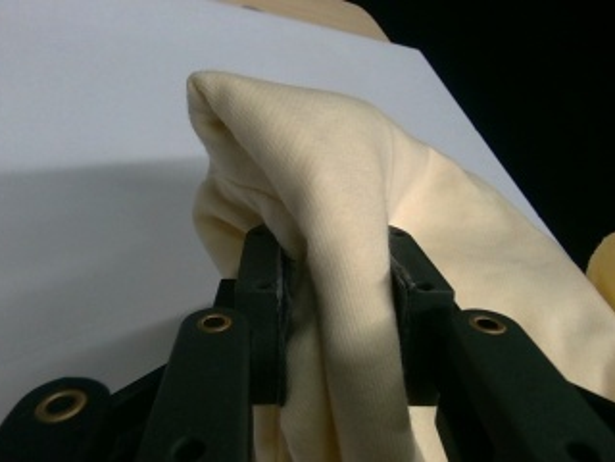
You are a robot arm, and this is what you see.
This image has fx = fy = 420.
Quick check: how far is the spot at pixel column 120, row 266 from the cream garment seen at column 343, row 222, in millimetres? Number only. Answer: 114
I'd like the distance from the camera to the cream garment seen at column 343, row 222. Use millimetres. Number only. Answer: 85
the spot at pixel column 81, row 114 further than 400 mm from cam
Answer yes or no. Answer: no
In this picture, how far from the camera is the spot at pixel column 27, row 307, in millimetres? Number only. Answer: 136
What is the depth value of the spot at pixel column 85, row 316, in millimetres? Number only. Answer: 146
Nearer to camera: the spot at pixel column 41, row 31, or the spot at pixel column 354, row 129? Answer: spot at pixel column 354, row 129
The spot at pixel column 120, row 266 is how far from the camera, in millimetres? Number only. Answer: 163
